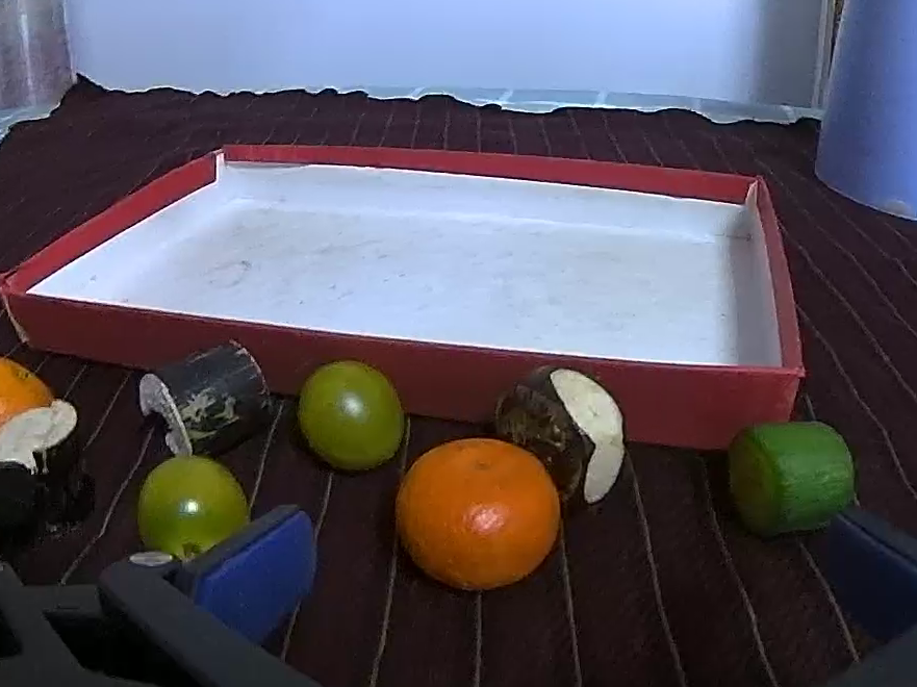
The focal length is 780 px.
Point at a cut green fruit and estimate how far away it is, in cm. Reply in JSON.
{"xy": [788, 473], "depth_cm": 20.0}
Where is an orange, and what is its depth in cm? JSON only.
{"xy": [476, 501], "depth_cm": 18.3}
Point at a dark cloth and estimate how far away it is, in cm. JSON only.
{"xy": [660, 614], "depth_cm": 18.3}
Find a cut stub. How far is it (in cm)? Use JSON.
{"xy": [209, 398], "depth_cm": 22.1}
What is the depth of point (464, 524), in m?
0.18
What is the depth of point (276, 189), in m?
0.42
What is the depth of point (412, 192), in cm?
41.0
